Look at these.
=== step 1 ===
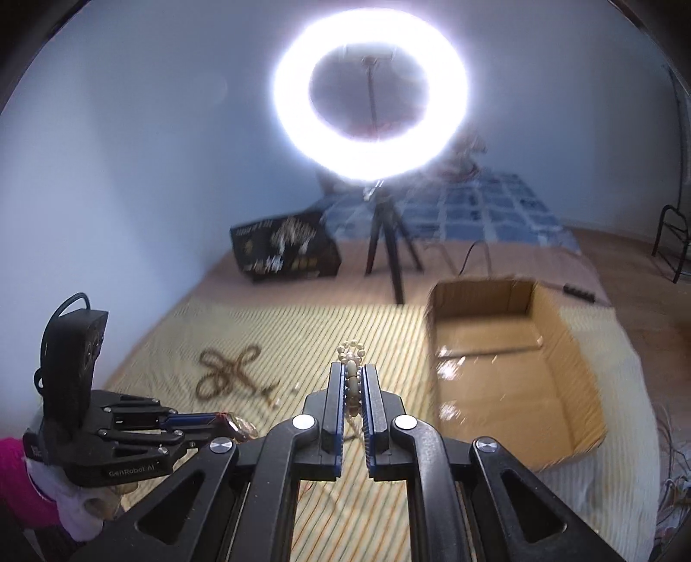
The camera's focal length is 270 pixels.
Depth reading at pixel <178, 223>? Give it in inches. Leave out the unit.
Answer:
23.0
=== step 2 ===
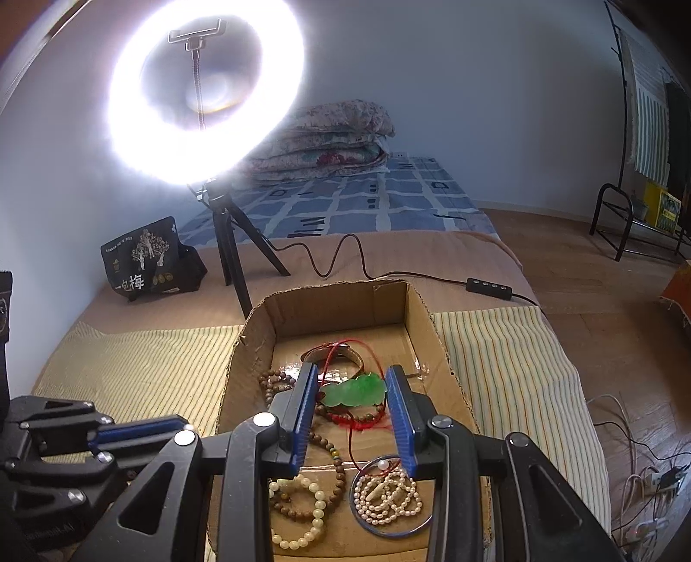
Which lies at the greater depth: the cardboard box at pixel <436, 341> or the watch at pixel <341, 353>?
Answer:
watch
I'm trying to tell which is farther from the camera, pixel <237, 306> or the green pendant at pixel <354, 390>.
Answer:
pixel <237, 306>
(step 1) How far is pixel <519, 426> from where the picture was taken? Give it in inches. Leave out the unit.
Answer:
8.3
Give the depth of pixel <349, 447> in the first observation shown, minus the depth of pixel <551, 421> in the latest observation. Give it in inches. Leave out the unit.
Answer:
2.8
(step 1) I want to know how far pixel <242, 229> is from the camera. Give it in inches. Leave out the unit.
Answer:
21.2
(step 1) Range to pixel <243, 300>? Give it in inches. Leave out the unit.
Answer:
21.2
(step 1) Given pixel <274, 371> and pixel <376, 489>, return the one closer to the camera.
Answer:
pixel <376, 489>
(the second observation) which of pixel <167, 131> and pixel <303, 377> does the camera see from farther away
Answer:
pixel <167, 131>
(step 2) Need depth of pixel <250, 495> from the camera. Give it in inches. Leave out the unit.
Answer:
1.9
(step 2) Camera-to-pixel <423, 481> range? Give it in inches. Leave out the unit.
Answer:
6.4
